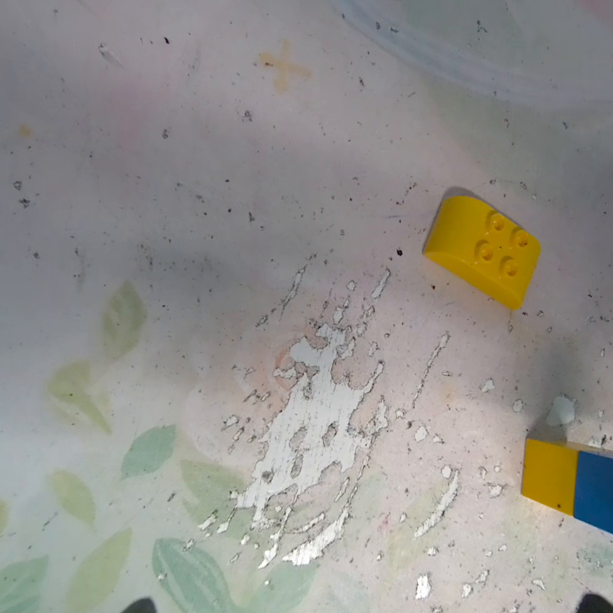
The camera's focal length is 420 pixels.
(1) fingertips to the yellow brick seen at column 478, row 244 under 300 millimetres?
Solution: yep
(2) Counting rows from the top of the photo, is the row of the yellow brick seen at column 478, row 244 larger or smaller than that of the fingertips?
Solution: smaller
